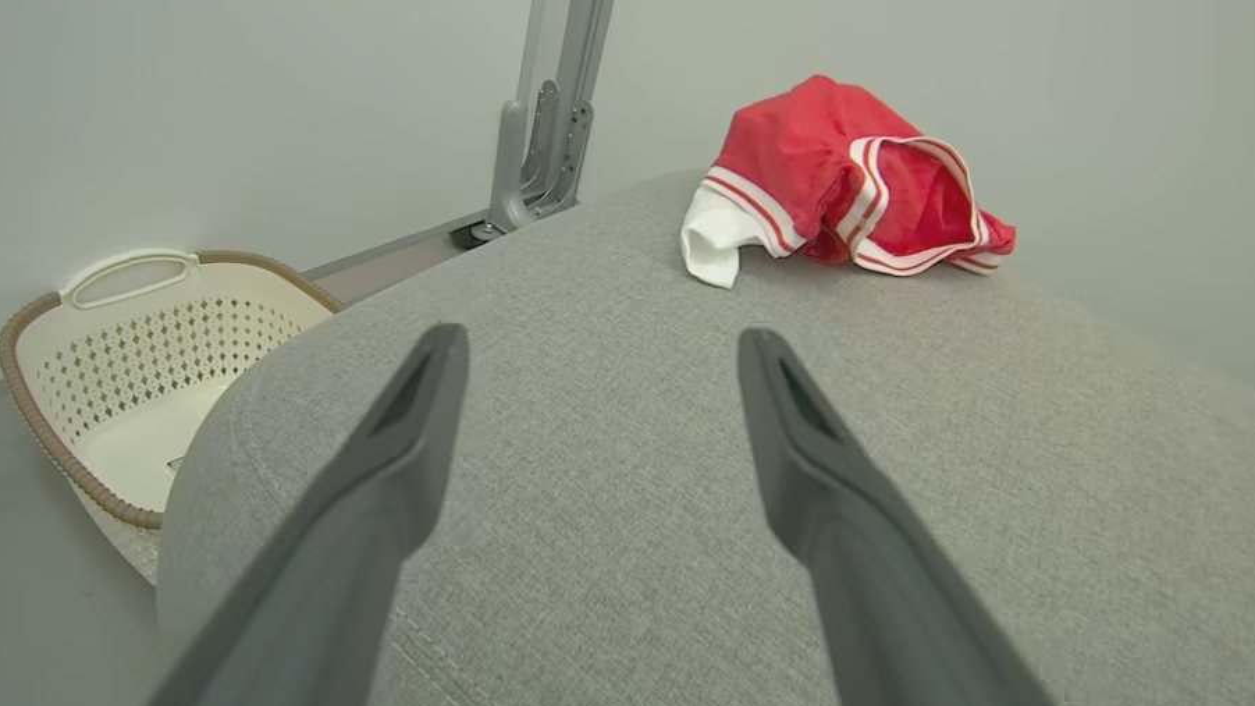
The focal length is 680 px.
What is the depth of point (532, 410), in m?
0.289
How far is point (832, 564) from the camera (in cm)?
7.5
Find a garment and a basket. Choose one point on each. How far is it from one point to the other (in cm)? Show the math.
Garment: at (846, 188), depth: about 36.2 cm
Basket: at (145, 362), depth: about 65.0 cm
Difference in the image plane: about 57.0 cm
Depth difference = 65.0 - 36.2 = 28.8 cm
Total distance = sqrt(difference in the image plane^2 + depth difference^2) = sqrt(57.0^2 + 28.8^2) = 63.9 cm
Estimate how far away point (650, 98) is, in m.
0.974
